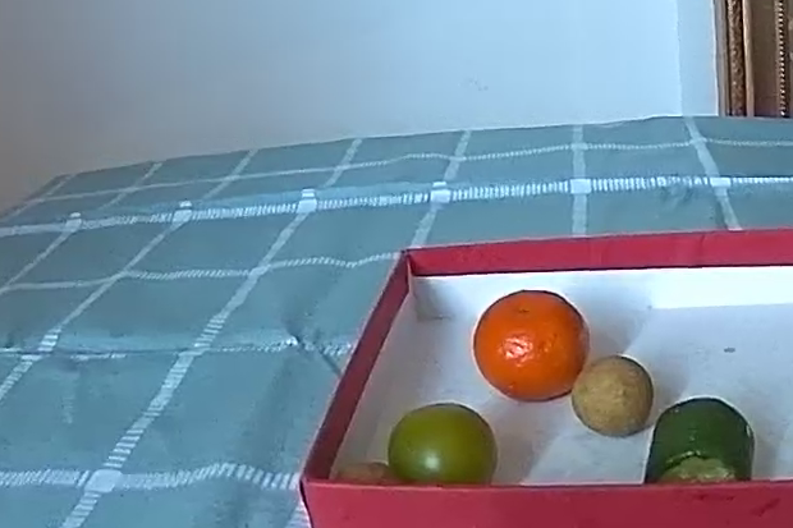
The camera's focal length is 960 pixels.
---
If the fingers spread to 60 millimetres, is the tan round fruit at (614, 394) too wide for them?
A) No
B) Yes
A)
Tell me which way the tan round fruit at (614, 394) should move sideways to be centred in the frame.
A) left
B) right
A)
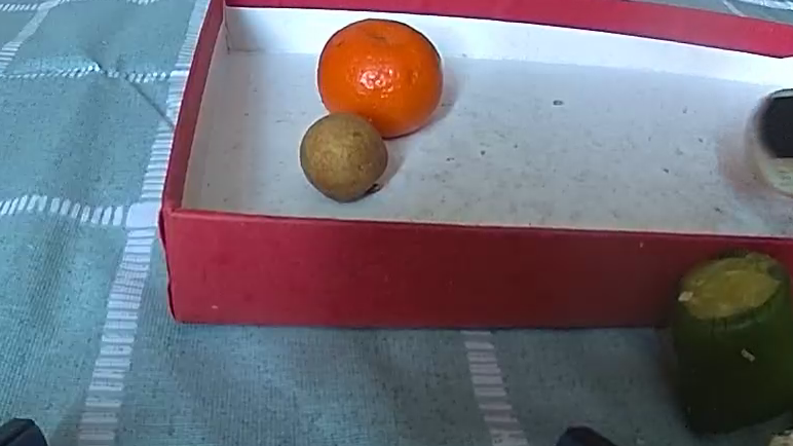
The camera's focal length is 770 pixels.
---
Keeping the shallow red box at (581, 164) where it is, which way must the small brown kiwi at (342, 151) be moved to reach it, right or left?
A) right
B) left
A)
